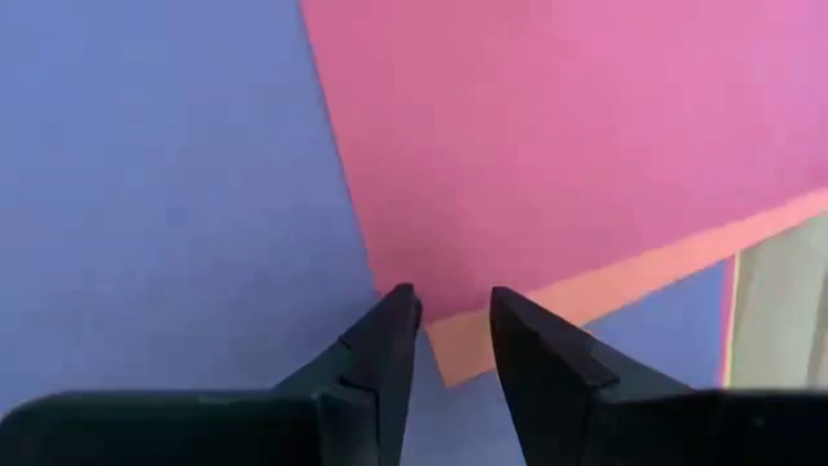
Up or down, and how much, to bring the fingers in line with the red-pink sheet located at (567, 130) in the wrist camera picture? Up 4.3 centimetres.
how far left-right is the red-pink sheet relative to the hand Right 3.6 centimetres.
tcp to the red-pink sheet along the approach axis, how far 3.5 centimetres.
